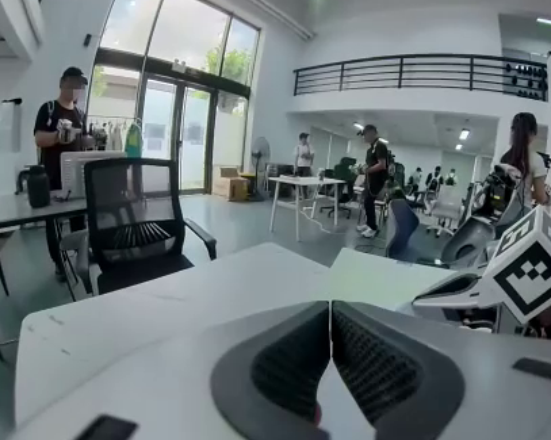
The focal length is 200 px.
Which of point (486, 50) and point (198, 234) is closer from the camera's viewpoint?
point (198, 234)

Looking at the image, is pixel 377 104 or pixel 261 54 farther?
pixel 261 54

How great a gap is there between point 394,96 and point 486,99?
2.12 m

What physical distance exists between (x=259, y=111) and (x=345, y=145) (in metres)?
3.90

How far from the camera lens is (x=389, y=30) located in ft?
11.30

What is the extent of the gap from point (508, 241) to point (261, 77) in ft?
21.24

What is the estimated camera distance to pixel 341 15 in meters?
4.22

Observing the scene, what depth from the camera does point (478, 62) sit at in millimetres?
2232

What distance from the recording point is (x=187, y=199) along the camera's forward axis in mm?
4855

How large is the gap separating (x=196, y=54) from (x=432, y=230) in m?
6.78

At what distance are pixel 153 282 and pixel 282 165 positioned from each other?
18.501ft

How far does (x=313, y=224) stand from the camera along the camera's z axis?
380.1 centimetres

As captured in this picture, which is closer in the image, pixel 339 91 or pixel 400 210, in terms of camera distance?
pixel 400 210

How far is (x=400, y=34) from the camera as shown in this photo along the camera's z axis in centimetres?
329.1

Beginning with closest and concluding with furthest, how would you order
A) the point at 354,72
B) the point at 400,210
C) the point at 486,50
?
the point at 400,210 < the point at 486,50 < the point at 354,72

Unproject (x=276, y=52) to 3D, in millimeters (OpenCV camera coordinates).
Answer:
(-228, -4989, 5117)

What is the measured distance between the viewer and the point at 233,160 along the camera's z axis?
19.210 ft

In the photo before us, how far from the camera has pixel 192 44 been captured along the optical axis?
12.819 ft

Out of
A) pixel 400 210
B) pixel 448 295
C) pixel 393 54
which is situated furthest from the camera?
pixel 393 54

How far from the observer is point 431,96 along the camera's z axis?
317.5cm

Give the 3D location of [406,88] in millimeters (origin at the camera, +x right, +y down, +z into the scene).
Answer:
(2895, -3082, 3521)

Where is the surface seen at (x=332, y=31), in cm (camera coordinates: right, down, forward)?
(137.6, -570.1, 460.0)

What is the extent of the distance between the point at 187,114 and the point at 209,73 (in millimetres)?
1133
